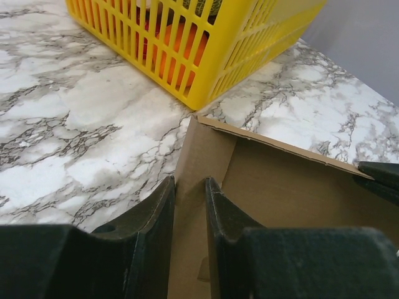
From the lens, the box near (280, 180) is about 18 centimetres away.
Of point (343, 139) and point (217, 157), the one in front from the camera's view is point (217, 157).
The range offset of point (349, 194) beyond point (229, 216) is 10 centimetres.
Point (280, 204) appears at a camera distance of 18 centimetres.
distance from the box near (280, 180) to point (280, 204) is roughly 2 centimetres
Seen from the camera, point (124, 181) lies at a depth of 23 centimetres.
